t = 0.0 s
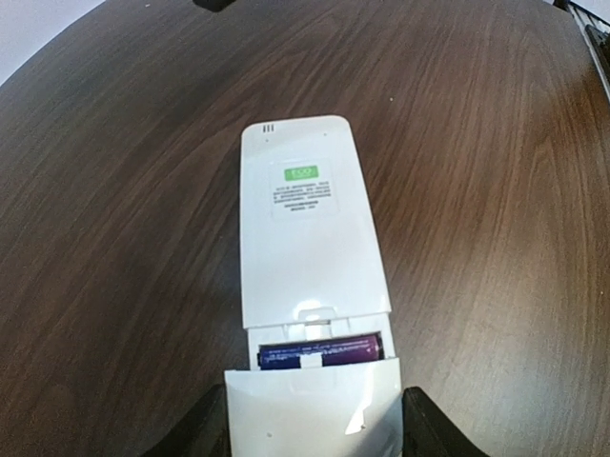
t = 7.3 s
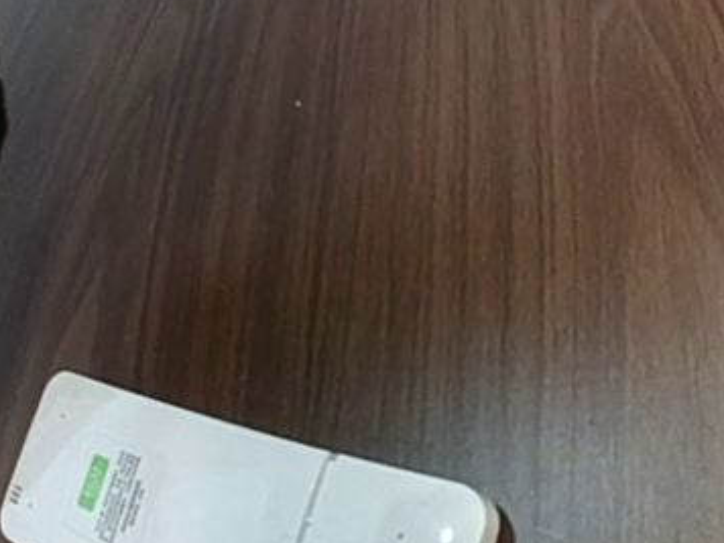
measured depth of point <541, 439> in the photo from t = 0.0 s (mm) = 97
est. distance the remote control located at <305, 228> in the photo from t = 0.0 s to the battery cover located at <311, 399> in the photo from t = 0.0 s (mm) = 65
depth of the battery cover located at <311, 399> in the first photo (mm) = 86
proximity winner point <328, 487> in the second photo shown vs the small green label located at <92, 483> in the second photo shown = point <328, 487> in the second photo shown
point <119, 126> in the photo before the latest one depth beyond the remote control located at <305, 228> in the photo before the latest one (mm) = 61
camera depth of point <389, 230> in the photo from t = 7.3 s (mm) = 185
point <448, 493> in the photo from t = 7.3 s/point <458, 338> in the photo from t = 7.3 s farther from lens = point <458, 338> in the photo from t = 7.3 s
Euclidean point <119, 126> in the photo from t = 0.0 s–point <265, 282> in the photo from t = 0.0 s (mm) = 166
